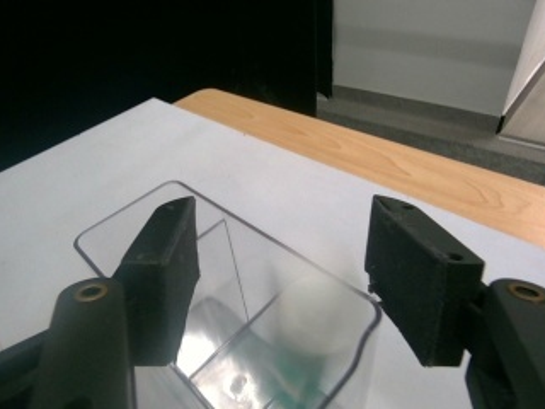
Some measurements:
1. Give me the depth of the spot at pixel (137, 161). Answer in centimetres. Just the number.
41.0
2. What is the distance between the spot at pixel (332, 242) and the spot at pixel (137, 161), measured point to point, in centimetres? Just the number.
24.7
3. what is distance of the spot at pixel (525, 65) to the camera
Answer in centimetres. Just the number.
144.7
4. Estimate how far from the lens the spot at pixel (339, 179) is. Answer in centimetres. Just the number.
34.3
5. Depth to the spot at pixel (464, 213), please. Answer in centimetres. Just the number.
32.2
6. What's the range from the camera to the spot at pixel (332, 242), in centimetres? Just the number.
28.7
7. What is the distance between the camera and the spot at pixel (382, 109), in centimetres? Just the number.
170.3
8. Along the viewing direction, how far away is the spot at pixel (428, 123), in centimetres? Just the number.
157.2
